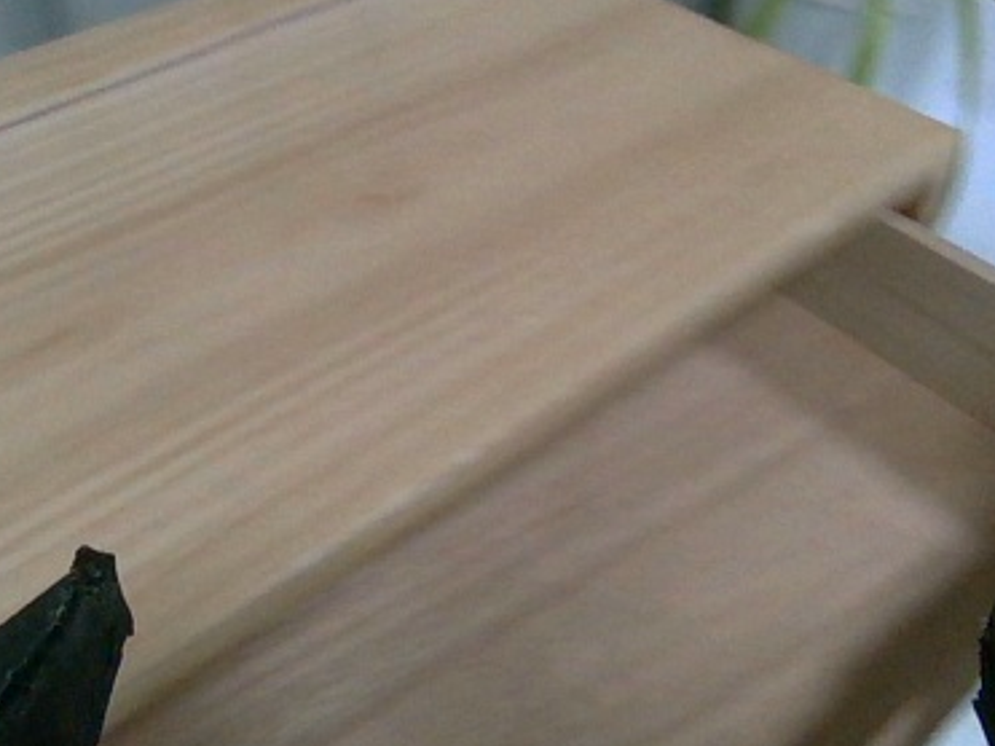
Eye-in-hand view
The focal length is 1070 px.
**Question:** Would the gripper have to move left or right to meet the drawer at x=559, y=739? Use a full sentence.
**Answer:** To grasp the drawer at x=559, y=739, the jaws have to slide right.

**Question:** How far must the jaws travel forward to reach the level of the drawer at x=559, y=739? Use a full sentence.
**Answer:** Depth-wise, along the approach, the drawer at x=559, y=739 lies in front of the fingers by 11.9 cm.

